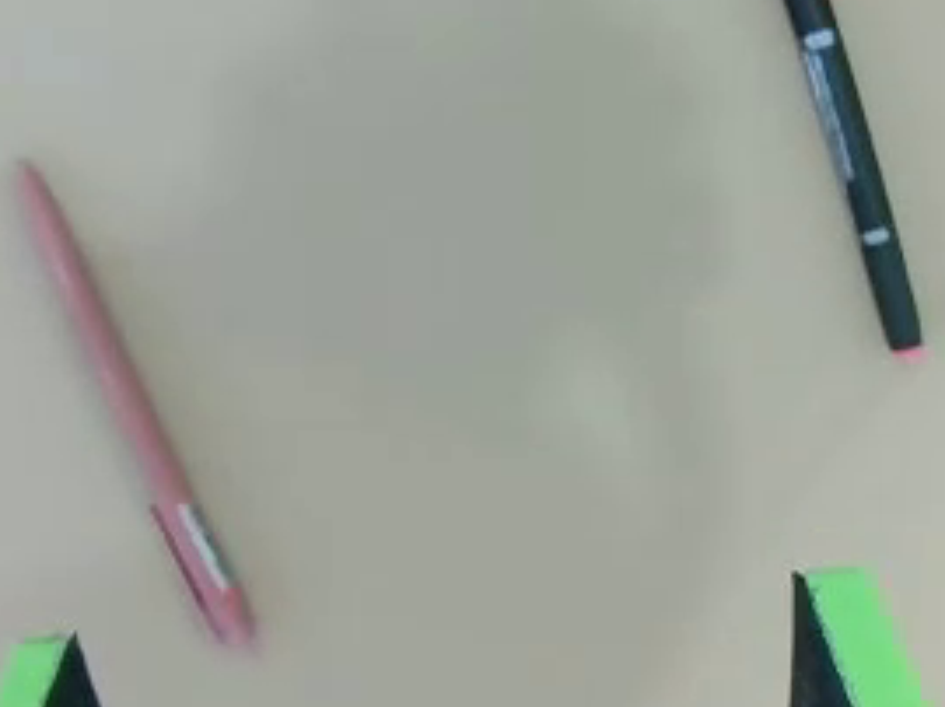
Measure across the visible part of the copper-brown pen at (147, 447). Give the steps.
Actual span ≈ 14.1 cm
Opposite edges: (17, 170), (241, 645)
Span in pixels = sqrt((241 - 17)^2 + (645 - 170)^2) = 525 px
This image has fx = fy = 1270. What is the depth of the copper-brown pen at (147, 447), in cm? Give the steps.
Depth = focal length * actual span / span in pixels = 1270 * 14.1 / 525 = 34.1 cm
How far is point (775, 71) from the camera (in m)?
0.31
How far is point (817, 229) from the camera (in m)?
0.32
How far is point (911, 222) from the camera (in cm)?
31.6
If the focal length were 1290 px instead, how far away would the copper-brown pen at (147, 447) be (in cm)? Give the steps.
Depth = focal length * actual span / span in pixels = 1290 * 14.1 / 525 = 34.6 cm
